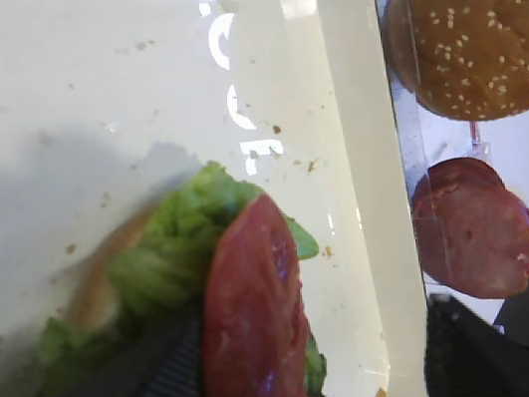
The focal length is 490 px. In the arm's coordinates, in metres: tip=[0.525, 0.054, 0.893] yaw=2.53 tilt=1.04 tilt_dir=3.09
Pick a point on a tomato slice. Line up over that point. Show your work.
Tomato slice: pixel (255, 359)
Spot straight below the gripper: (284, 325)
Error right in the picture ≈ -0.013 m
Error up in the picture ≈ -0.006 m
Picture right, in the arm's axes = (cos(yaw), sin(yaw)) = (cos(2.53), sin(2.53)) = (-0.819, 0.574)
Picture up, in the arm's axes = (-sin(yaw), cos(yaw)) = (-0.574, -0.819)
Move = error right × picture right + error up × picture up = -0.013 × (-0.819, 0.574) + (-0.006) × (-0.574, -0.819) = (0.014, -0.003) m
Target = tip + move = (0.525, 0.054) + (0.014, -0.003) = (0.539, 0.051) m
Distance to move = √(0.014² + (-0.003)²) = 0.014 m
Already lined up (within 0.02 m)? 0.014 < 0.02, so yes
